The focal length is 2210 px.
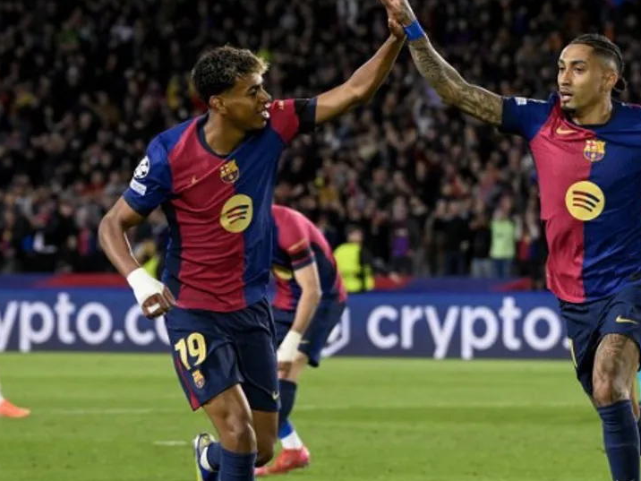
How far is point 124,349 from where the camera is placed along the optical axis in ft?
117

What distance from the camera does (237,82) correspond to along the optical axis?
9.31 m

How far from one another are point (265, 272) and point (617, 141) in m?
1.65

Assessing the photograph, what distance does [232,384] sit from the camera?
9262 mm

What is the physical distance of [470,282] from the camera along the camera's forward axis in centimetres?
3490

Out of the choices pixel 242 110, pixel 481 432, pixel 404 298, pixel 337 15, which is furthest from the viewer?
pixel 337 15

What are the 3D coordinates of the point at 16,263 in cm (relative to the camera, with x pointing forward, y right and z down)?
(3998, -545, 42)

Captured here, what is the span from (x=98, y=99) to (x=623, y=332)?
115ft

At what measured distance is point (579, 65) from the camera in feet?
31.8

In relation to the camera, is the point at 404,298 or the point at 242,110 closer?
the point at 242,110

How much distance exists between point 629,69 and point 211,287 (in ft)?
93.2

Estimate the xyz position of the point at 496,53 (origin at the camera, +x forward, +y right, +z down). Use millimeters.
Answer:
(39440, 3135, -3336)

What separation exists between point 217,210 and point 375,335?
80.8 ft

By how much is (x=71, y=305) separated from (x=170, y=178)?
26988 millimetres

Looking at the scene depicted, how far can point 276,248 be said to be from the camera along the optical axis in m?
15.1

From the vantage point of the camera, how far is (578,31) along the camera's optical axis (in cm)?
3883

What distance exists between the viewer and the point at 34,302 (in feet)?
119

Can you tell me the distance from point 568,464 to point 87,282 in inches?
949

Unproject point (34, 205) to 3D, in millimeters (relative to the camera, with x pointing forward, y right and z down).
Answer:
(40805, -5236, -638)

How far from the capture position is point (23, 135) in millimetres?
43633

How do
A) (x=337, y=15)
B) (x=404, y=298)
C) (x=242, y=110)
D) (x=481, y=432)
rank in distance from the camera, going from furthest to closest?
(x=337, y=15)
(x=404, y=298)
(x=481, y=432)
(x=242, y=110)

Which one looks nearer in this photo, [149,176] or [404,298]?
[149,176]

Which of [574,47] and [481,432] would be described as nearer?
[574,47]
